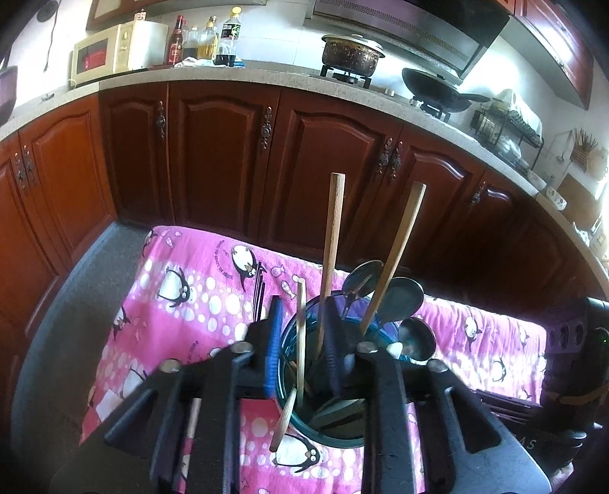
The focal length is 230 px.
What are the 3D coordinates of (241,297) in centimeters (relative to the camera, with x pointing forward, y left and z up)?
(28.7, 7.6, -6.3)

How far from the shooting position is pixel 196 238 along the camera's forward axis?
313 millimetres

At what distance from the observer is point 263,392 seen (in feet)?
0.233

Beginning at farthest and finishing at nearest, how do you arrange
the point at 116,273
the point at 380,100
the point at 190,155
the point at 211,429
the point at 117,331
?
the point at 116,273, the point at 190,155, the point at 380,100, the point at 117,331, the point at 211,429

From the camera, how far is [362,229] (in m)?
0.914

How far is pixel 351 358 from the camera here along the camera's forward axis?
0.265 feet

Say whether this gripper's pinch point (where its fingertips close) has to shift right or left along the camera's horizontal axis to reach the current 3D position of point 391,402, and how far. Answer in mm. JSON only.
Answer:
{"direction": "right", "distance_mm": 27}

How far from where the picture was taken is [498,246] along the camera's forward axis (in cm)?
87.2

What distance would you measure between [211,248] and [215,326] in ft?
0.351

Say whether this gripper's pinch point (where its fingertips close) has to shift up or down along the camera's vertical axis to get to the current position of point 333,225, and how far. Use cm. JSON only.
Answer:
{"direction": "up", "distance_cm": 4.9}

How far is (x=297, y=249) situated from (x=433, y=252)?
0.625m

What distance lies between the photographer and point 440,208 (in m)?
0.802

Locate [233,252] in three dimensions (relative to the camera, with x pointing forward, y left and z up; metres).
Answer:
(0.308, 0.091, -0.005)

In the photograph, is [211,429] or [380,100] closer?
[211,429]

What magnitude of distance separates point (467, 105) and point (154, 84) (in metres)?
1.193

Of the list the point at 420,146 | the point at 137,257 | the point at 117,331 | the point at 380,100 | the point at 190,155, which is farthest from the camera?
the point at 137,257

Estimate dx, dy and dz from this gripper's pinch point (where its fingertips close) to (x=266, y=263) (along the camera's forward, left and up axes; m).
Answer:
(0.179, 0.046, 0.014)

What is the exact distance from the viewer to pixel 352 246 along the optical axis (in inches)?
38.52

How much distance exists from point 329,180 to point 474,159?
0.568 metres

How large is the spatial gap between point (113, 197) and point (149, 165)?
354mm

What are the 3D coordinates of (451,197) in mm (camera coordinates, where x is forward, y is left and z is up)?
(763, -589, 200)

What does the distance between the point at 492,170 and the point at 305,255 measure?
89.1 cm

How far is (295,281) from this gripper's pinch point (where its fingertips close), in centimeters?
17.5

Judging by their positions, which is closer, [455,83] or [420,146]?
[420,146]

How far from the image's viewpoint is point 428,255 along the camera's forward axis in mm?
967

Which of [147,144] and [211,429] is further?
[147,144]

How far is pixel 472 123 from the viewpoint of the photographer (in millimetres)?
967
